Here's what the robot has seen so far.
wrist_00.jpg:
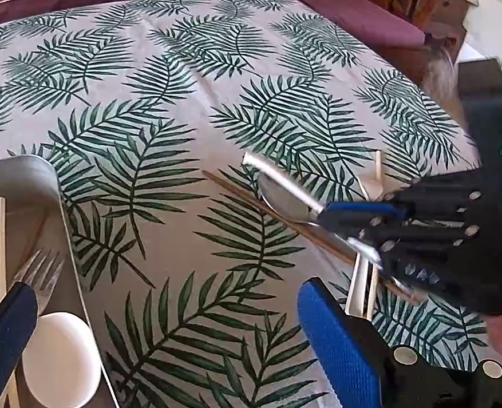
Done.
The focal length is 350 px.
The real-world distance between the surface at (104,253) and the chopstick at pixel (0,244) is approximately 7.3 centimeters.
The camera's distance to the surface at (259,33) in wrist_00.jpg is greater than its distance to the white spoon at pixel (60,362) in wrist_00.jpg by 34.7 centimeters.
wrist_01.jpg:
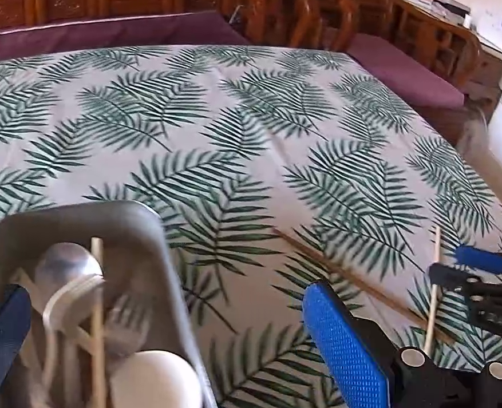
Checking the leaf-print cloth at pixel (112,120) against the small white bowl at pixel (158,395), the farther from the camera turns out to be the leaf-print cloth.
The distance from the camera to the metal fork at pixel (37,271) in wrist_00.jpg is 20.0 centimeters.
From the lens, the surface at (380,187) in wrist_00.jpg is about 31.2 centimeters away.
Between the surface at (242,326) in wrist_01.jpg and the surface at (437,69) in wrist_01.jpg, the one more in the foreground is the surface at (242,326) in wrist_01.jpg.
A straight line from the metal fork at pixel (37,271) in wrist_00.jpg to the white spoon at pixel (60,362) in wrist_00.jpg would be 7.3 centimeters long.
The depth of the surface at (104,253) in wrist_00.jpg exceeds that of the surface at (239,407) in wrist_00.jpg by 4.3 centimeters.
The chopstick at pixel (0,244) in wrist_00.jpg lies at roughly 17.3 centimeters from the camera.
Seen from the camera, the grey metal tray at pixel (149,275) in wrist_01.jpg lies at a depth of 25.4 centimeters.
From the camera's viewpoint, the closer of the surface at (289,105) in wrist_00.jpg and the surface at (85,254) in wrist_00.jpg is the surface at (85,254) in wrist_00.jpg.
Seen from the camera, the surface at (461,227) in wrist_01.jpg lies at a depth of 39.1 centimeters.
